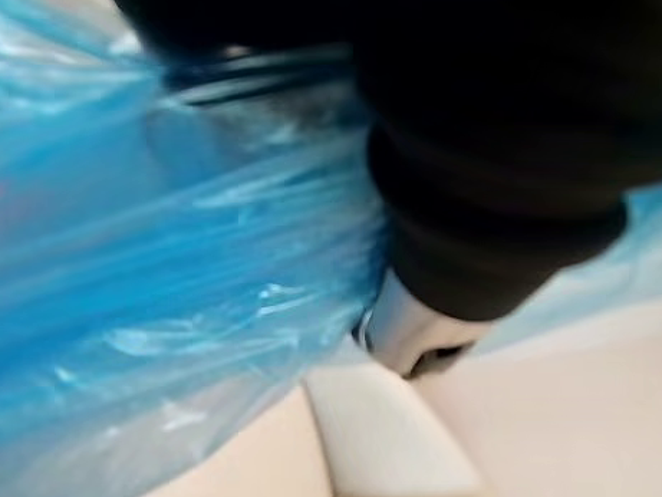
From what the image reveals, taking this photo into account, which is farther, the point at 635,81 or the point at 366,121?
the point at 366,121

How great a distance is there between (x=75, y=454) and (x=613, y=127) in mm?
146

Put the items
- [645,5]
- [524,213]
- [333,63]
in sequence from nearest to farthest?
[645,5] < [524,213] < [333,63]

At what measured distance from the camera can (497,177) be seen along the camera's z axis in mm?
72

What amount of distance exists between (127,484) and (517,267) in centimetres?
13.2

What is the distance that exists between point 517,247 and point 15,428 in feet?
0.409

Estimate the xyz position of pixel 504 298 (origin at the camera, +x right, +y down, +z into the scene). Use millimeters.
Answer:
(39, 11, 95)

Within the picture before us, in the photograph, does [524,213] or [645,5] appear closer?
[645,5]

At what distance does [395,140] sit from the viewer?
3.16 inches

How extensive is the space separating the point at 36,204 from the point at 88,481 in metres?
0.083

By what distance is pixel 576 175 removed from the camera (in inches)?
2.69

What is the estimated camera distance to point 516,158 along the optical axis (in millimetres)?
69

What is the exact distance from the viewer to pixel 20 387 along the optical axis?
0.104m

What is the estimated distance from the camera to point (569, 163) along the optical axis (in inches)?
2.63

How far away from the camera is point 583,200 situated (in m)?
0.073

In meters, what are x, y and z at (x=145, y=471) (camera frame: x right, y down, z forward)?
(-0.058, 0.070, 0.132)

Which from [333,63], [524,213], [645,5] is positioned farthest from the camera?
[333,63]

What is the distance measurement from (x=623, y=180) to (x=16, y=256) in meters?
0.120

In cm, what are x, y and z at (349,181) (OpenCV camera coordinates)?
(0.5, -1.6, 10.6)

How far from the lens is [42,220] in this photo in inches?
3.95

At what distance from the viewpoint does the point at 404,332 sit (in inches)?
4.57

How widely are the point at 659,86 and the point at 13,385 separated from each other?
0.453 feet

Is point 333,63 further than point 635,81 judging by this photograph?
Yes
